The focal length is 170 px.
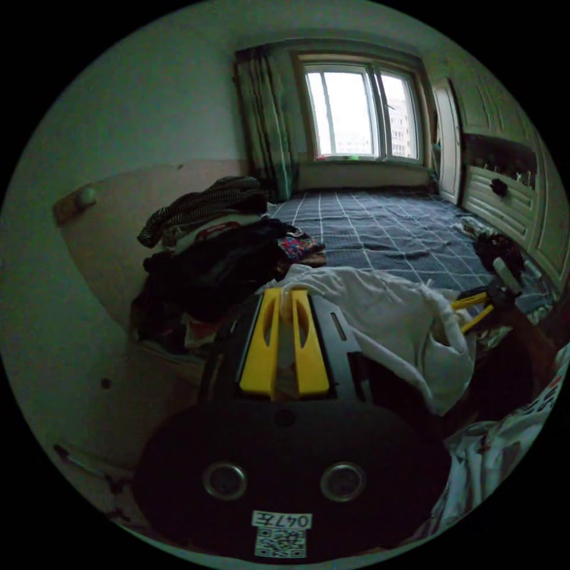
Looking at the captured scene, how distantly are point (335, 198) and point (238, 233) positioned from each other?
1.629 metres

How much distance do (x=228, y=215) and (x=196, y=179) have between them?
0.914 metres

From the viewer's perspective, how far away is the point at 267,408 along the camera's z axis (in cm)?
4.9

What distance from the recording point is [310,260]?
632 millimetres

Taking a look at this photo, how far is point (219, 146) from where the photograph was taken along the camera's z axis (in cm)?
105.5

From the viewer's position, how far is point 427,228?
0.885 metres

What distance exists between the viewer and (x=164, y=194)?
2.211 ft

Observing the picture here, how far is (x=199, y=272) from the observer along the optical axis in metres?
0.337

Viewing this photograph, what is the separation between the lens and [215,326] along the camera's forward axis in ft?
1.305

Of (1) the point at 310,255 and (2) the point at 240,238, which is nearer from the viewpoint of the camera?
(2) the point at 240,238

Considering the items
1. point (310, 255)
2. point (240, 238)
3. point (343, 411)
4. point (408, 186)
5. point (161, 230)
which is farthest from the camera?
point (408, 186)

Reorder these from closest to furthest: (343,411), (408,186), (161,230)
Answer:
(343,411), (161,230), (408,186)

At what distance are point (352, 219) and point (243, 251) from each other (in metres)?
0.944

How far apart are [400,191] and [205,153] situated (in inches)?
88.65

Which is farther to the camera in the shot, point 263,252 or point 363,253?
point 363,253

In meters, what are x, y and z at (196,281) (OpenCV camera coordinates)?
(-0.198, -0.017, 0.335)

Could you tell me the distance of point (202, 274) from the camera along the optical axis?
1.116 feet

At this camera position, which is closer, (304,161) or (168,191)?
(168,191)

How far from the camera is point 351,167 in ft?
5.613

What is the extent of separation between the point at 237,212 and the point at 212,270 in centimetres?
15.9

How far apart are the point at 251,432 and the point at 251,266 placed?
42.8 centimetres

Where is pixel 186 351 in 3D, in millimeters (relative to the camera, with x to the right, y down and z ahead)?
(-286, 176, 407)

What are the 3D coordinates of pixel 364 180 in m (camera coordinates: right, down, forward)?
(1.007, -1.423, 1.773)
